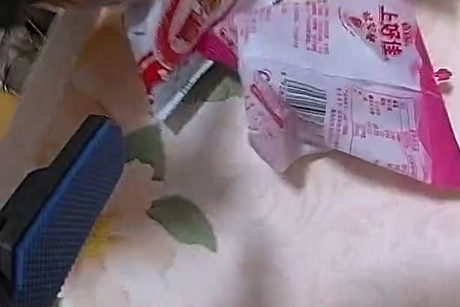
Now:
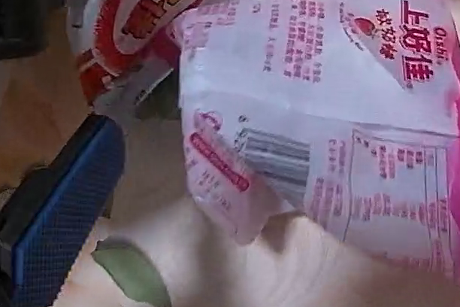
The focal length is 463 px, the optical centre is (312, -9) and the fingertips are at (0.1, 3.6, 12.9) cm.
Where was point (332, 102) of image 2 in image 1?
[338, 67]
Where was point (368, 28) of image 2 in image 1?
[357, 23]
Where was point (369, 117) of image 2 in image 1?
[361, 77]
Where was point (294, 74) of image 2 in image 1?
[312, 50]
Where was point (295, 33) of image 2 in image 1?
[311, 25]
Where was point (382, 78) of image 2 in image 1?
[368, 54]
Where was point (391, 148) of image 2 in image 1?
[376, 97]
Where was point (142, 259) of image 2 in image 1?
[191, 208]
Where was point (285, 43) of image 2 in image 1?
[305, 31]
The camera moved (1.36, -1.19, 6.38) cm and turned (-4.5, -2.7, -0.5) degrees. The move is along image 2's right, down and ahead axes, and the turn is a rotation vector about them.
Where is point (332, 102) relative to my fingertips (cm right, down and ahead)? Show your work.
Same point in image 1: (338, 67)
Lens distortion: small
Without the rotation = (338, 67) rotated by (4.5, 2.7, 0.5) degrees = (359, 31)
Disparity in y = 31 − 102 = -71 px
Pixels from centre = 31 − (-9) = 40 px
Depth = (focal length × move down − pixels from centre × move ahead) / disparity = (463 × (-1.19) − 40 × 6.38) / (-71) = (-550.97 − 255.2) / (-71) = -806.17 / (-71) = 11.4 cm
Right of the camera = (x − centre x) × depth / focal length = (332 − 312) × 11.4 / 463 = 0.5 cm
Down from the camera = (y − centre y) × depth / focal length = (102 − (-9)) × 11.4 / 463 = 2.7 cm
From the fingertips = (right, down, depth) − fingertips = (0.5, 2.7, 11.4) − (0.1, 3.6, 12.9) = (0.4, -0.9, -1.5) cm
Would the fingertips close on that exact spot? maybe
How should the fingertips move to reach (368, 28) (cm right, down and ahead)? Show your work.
Same point in image 1: (357, 23)
Lens distortion: small
Without the rotation = (357, 23) rotated by (4.5, 2.7, 0.5) degrees = (379, -13)
Disparity in y = -13 − 28 = -41 px
Pixels from centre = -13 − (-9) = -4 px
Depth = (focal length × move down − pixels from centre × move ahead) / disparity = (463 × (-1.19) − (-4) × 6.38) / (-41) = (-550.97 − (-25.52)) / (-41) = -525.45 / (-41) = 12.8 cm
Right of the camera = (x − centre x) × depth / focal length = (368 − 312) × 12.8 / 463 = 1.5 cm
Down from the camera = (y − centre y) × depth / focal length = (28 − (-9)) × 12.8 / 463 = 1.0 cm
From the fingertips = (right, down, depth) − fingertips = (1.5, 1.0, 12.8) − (0.1, 3.6, 12.9) = (1.4, -2.6, -0.1) cm
Would the fingertips close on that exact spot? no
